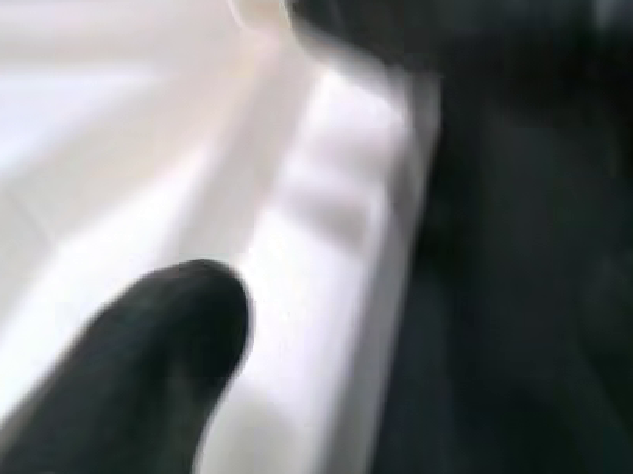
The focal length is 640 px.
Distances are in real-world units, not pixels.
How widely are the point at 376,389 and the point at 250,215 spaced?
0.060 meters

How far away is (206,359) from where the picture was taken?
8.3cm

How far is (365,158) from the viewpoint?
0.169 meters

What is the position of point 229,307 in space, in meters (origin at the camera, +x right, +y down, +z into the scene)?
(-0.012, 0.010, 0.090)

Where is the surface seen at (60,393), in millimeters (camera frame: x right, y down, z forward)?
(-26, 16, 64)

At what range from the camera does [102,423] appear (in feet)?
0.217

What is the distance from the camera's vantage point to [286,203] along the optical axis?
0.163 m

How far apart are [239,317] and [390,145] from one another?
0.276 feet

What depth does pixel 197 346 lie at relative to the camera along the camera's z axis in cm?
7.7

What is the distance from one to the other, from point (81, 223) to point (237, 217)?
3.7 cm

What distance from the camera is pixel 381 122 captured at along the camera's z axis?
0.170m

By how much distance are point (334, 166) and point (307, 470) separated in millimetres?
88

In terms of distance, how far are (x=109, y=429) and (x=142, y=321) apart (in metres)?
0.012

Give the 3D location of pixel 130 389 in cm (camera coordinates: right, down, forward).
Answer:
(-2.0, 1.6, 6.9)

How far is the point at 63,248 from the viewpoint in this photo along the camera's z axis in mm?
156

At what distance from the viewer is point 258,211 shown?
160mm

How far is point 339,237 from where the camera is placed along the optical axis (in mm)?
156
